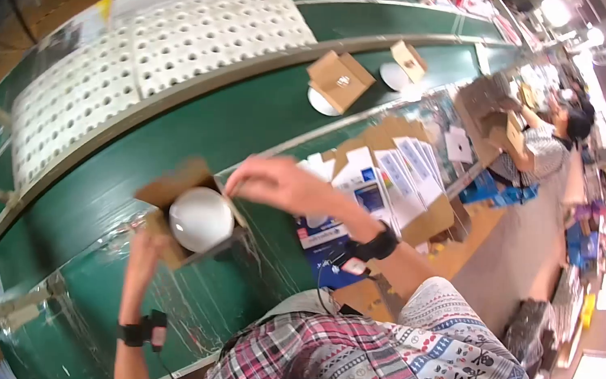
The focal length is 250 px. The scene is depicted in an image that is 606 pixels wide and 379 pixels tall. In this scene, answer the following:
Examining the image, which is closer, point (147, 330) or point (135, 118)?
point (147, 330)

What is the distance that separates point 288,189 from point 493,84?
3.489ft

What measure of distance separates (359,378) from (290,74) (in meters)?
0.70

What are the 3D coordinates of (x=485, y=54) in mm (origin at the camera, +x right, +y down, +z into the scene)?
(1083, -848, 1054)

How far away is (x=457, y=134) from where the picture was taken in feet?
2.86

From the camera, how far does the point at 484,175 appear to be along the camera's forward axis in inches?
50.77

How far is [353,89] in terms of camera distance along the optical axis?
2.064ft

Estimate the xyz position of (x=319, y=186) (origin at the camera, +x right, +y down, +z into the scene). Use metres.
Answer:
(0.020, -0.003, 0.288)

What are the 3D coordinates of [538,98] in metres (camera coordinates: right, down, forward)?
(1.987, -0.818, 1.312)

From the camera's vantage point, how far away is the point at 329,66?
0.61 metres

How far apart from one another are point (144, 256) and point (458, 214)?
5.083ft

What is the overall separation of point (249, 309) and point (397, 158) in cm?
55.5

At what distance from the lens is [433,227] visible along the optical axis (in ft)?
2.10

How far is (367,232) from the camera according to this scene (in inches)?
12.11

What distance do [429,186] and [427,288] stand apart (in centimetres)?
43.2

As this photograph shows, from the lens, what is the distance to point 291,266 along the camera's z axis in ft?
2.04

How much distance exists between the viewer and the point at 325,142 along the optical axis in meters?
0.67

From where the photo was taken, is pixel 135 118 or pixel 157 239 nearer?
pixel 157 239

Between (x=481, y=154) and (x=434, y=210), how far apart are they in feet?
1.85

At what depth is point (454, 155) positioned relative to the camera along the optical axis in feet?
2.82
